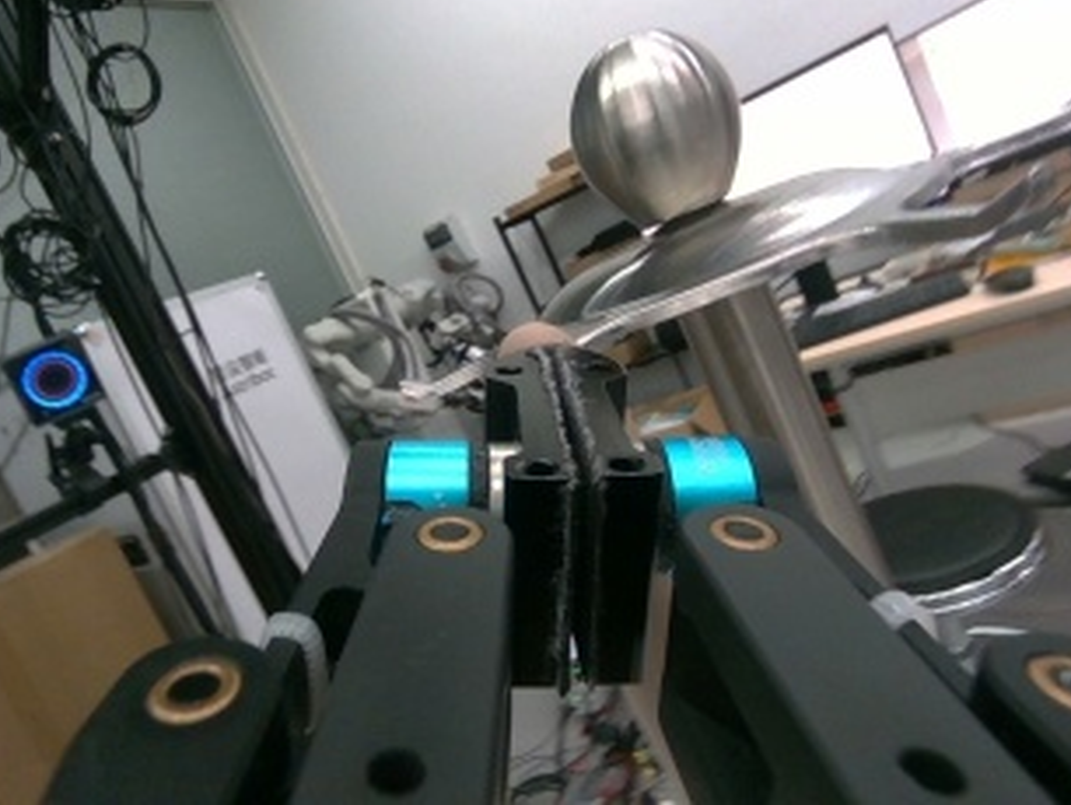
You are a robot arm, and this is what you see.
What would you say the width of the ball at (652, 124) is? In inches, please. about 1.2 inches
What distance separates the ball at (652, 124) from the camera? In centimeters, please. about 14.0 centimeters
